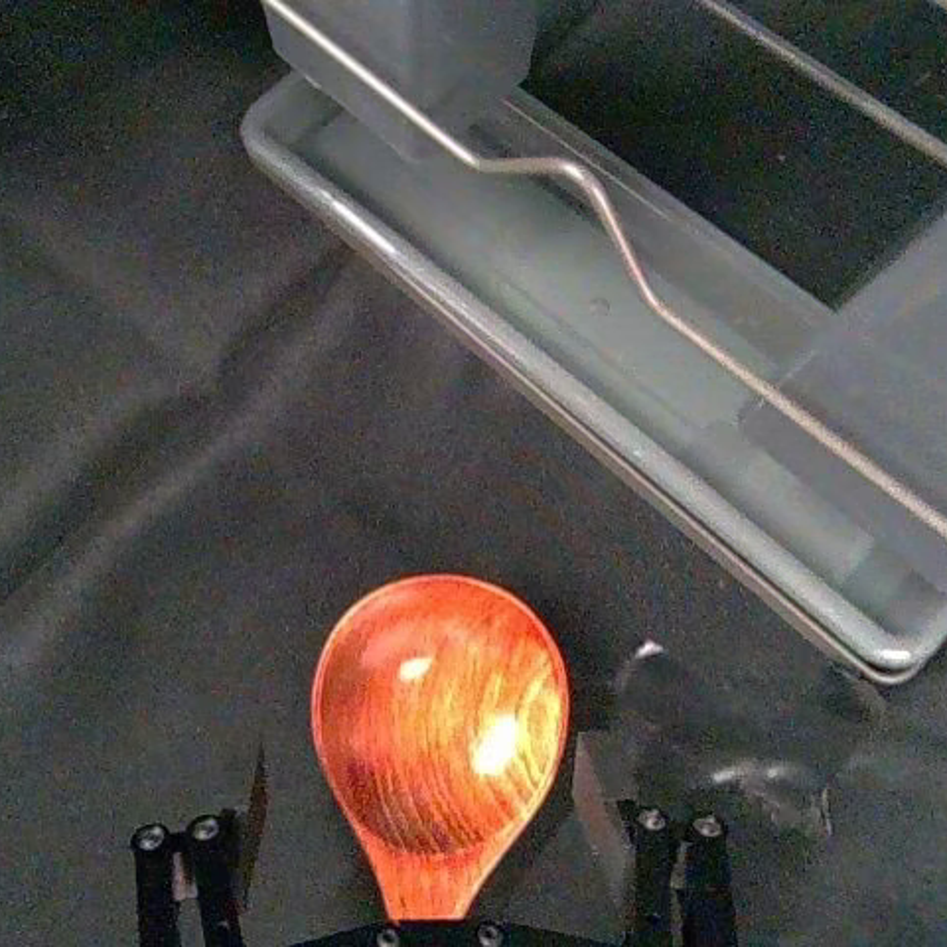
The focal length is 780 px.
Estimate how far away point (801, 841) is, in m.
0.189
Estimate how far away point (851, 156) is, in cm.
23.8
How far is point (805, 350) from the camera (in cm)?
14.2
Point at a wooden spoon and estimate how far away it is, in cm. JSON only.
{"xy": [440, 675], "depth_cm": 18.8}
